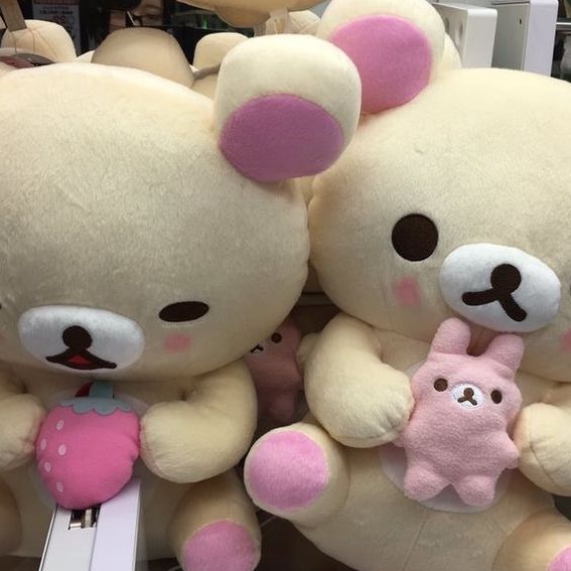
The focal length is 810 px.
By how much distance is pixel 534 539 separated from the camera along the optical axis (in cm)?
77

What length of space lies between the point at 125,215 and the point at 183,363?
0.17 metres

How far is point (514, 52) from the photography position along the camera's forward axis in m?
1.04

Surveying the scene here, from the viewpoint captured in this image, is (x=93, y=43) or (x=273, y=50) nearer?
(x=273, y=50)

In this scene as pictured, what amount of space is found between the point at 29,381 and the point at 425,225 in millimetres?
427

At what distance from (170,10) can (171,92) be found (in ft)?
1.50

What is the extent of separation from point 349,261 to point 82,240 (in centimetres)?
26

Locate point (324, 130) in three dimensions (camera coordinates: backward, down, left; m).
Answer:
(-0.64, -0.12, -0.03)

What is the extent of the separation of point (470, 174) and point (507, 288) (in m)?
0.11

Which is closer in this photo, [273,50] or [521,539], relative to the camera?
[273,50]

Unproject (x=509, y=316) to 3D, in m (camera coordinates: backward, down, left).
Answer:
(-0.72, 0.03, -0.20)

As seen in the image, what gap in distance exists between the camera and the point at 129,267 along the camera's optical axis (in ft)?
2.23

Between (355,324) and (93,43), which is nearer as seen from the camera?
(355,324)

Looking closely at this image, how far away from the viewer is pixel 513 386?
730 millimetres

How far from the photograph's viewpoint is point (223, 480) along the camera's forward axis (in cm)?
89

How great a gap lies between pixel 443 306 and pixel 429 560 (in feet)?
0.86

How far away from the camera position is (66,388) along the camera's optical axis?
81 cm

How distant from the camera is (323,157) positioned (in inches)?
26.4

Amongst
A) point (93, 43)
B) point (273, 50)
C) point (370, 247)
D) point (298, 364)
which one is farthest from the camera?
point (93, 43)

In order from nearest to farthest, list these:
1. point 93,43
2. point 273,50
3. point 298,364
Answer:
point 273,50, point 298,364, point 93,43

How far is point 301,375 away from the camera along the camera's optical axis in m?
0.94

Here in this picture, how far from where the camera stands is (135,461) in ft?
2.55

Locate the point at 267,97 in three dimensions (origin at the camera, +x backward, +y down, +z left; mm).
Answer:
(-629, -146, 14)
